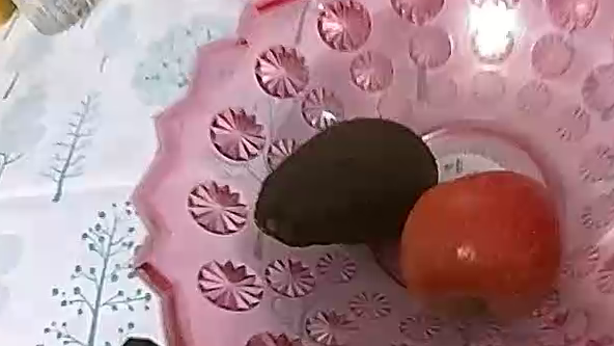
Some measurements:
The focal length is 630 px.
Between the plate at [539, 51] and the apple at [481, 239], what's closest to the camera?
the apple
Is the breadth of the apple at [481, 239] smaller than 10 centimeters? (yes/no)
yes
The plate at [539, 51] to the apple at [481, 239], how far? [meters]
0.136 meters
